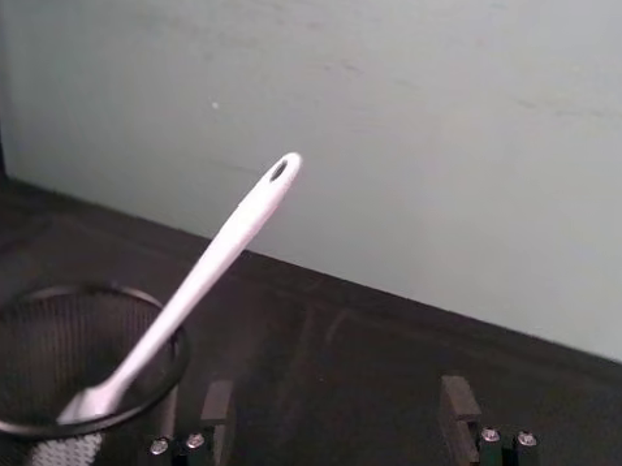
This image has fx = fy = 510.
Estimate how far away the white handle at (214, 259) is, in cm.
22.6
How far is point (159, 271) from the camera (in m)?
0.43
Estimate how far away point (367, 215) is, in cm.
77.9
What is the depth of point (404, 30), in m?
0.66
